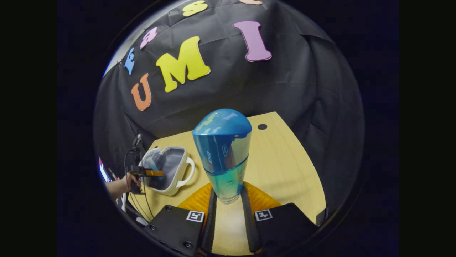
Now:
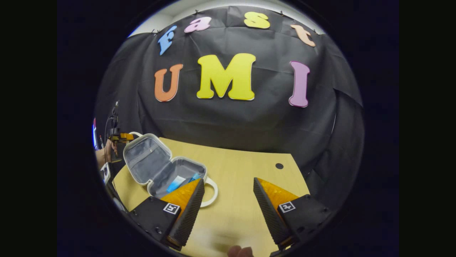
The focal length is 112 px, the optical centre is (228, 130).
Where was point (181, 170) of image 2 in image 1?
[171, 159]
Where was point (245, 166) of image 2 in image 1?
hidden
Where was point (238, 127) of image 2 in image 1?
[209, 103]
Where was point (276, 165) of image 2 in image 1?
[259, 126]
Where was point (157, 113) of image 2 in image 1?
[144, 121]
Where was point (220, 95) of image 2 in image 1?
[182, 82]
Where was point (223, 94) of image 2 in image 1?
[184, 79]
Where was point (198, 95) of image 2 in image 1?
[166, 91]
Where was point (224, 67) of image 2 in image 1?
[176, 58]
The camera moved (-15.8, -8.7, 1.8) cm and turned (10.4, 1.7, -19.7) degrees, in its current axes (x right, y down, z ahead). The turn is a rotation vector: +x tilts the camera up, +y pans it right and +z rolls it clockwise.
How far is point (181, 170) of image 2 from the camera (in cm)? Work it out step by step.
In image 1: (171, 159)
Lens distortion: too large to triangulate
Depth ≈ 52.0 cm
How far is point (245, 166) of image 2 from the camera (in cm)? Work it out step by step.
In image 1: hidden, so can't triangulate
Depth ≈ 61.7 cm
